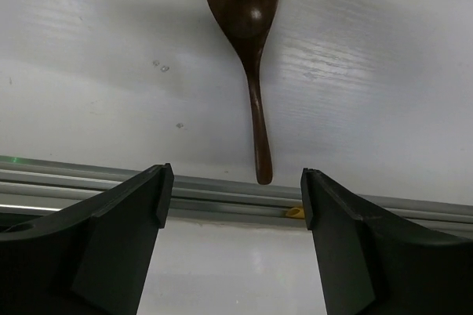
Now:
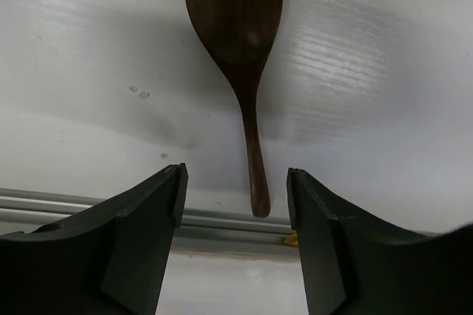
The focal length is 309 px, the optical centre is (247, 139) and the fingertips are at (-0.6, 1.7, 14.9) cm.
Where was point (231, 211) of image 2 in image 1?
[237, 181]
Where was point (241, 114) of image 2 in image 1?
[247, 85]
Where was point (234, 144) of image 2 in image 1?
[241, 117]
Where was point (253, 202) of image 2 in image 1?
[258, 170]
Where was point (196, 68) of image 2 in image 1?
[209, 44]
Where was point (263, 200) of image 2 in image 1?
[266, 167]
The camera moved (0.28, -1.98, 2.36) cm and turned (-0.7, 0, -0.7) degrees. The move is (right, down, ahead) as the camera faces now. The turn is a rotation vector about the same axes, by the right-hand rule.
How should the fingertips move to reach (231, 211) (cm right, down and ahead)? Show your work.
Match in image 1: (237, 181)
Lens distortion: small
Without the rotation = (237, 181) rotated by (0.7, 0, 0.7) degrees = (237, 177)
Shift in y = 177 − 211 = -34 px
Pixels from centre = 177 − 139 = 38 px
Depth = (focal length × move down − pixels from centre × move ahead) ÷ shift = (309 × (-1.98) − 38 × 2.36) ÷ (-34) = (-611.82 − 89.68) ÷ (-34) = -701.5 ÷ (-34) = 20.6 cm
Right of the camera = (x − centre x) × depth ÷ focal length = (231 − 247) × 20.6 ÷ 309 = -1.1 cm
Down from the camera = (y − centre y) × depth ÷ focal length = (211 − 139) × 20.6 ÷ 309 = 4.8 cm
From the fingertips = (right, down, depth) − fingertips = (-1.1, 4.8, 20.6) − (-0.6, 1.7, 14.9) = (-0.5, 3.1, 5.7) cm
Would closing now pinch that exact spot? no
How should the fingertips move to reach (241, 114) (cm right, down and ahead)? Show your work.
Match in image 1: (247, 85)
Lens distortion: small
Without the rotation = (247, 85) rotated by (0.7, 0, 0.7) degrees = (248, 81)
Shift in y = 81 − 114 = -33 px
Pixels from centre = 81 − 139 = -58 px
Depth = (focal length × move down − pixels from centre × move ahead) ÷ shift = (309 × (-1.98) − (-58) × 2.36) ÷ (-33) = (-611.82 − (-136.88)) ÷ (-33) = -474.94 ÷ (-33) = 14.4 cm
Right of the camera = (x − centre x) × depth ÷ focal length = (241 − 247) × 14.4 ÷ 309 = -0.3 cm
Down from the camera = (y − centre y) × depth ÷ focal length = (114 − 139) × 14.4 ÷ 309 = -1.2 cm
From the fingertips = (right, down, depth) − fingertips = (-0.3, -1.2, 14.4) − (-0.6, 1.7, 14.9) = (0.3, -2.9, -0.5) cm
Would closing now pinch that exact spot? no
